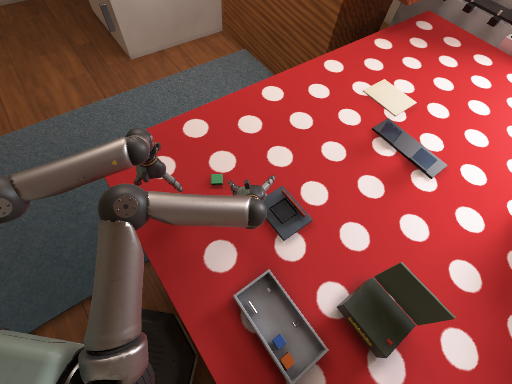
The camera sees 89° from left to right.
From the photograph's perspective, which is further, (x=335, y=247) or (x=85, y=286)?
(x=85, y=286)

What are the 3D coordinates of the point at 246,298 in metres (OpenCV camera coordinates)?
(-0.030, 0.334, 0.819)

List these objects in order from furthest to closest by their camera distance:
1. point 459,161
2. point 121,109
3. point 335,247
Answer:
point 121,109, point 459,161, point 335,247

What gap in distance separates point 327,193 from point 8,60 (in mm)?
3194

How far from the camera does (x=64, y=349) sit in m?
0.46

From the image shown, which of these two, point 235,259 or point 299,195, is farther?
point 299,195

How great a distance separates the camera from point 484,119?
4.397ft

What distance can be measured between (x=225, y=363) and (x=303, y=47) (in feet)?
7.22

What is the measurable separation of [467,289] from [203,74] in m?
2.50

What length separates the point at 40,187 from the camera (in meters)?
0.54

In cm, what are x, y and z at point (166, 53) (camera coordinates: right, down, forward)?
(-91.3, -141.3, 266.7)

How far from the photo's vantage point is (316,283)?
2.841ft

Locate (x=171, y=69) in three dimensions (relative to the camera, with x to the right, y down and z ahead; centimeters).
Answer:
(-82.4, -119.4, 254.8)

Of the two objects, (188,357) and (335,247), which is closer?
(335,247)

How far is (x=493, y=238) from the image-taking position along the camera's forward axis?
100.0 centimetres

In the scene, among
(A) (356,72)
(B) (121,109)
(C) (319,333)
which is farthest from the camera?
(B) (121,109)

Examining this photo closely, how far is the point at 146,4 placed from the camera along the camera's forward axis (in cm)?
230.7

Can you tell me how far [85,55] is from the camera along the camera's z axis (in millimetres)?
2557

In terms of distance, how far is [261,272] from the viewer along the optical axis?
871mm

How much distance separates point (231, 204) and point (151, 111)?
1962mm

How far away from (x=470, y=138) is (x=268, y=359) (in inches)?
52.99

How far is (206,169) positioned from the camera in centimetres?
106.0

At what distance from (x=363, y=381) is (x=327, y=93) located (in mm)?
1213
